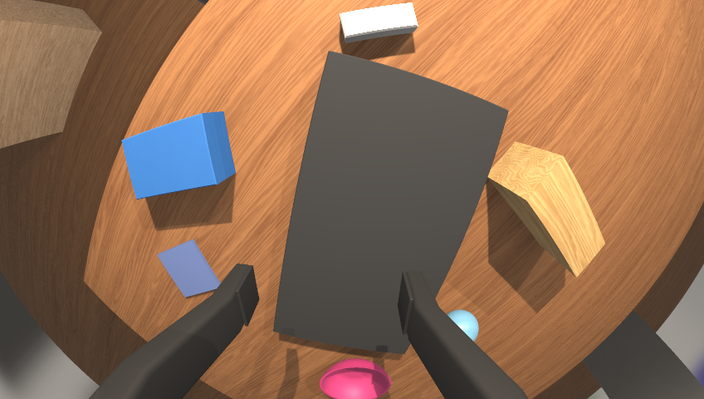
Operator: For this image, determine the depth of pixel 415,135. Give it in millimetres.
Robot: 183 millimetres
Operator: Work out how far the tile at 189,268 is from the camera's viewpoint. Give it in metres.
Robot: 0.246 metres
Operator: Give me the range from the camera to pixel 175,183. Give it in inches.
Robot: 7.2 inches
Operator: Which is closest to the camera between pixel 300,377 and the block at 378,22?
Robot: The block at 378,22
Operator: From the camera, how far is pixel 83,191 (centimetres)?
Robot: 109.6 centimetres
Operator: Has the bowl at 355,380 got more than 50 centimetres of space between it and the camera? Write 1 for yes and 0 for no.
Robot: 0
